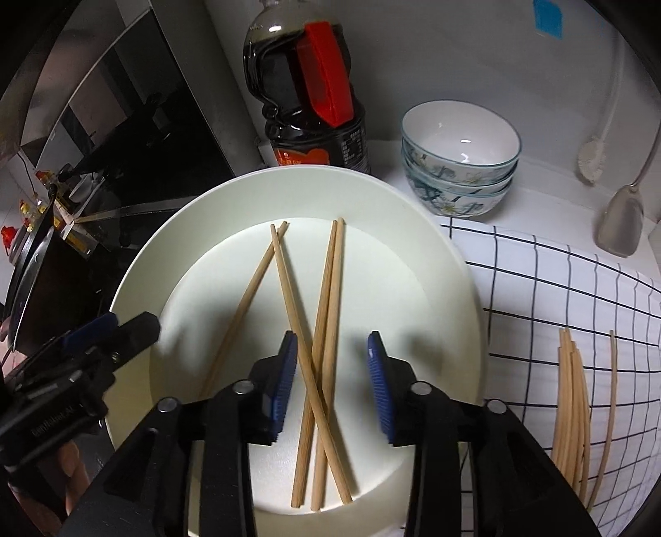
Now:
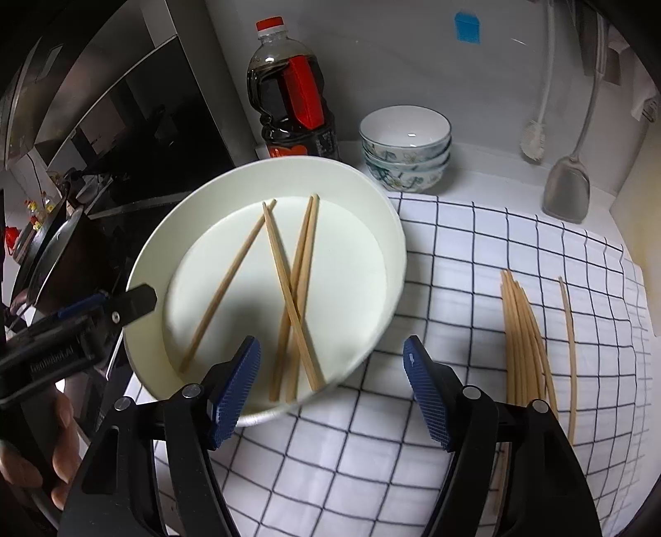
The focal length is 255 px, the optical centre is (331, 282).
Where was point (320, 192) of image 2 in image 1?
[347, 215]
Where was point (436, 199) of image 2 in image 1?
[493, 231]
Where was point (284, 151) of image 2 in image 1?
[297, 156]
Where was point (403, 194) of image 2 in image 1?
[453, 221]
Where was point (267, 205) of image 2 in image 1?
[276, 229]
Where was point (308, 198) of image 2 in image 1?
[331, 223]
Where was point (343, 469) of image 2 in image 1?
out of view
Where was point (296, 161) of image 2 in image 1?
[314, 172]
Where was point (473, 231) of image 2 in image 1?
[535, 278]
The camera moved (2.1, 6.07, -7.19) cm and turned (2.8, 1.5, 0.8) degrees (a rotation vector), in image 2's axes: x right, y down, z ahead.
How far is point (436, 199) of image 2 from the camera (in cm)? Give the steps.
Same point in image 1: (493, 231)
Lens distortion: too large to triangulate
Depth by eye ≈ 28.4 cm
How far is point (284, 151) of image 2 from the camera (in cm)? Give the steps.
Same point in image 1: (297, 156)
Lens distortion: too large to triangulate
Depth by eye ≈ 28.3 cm
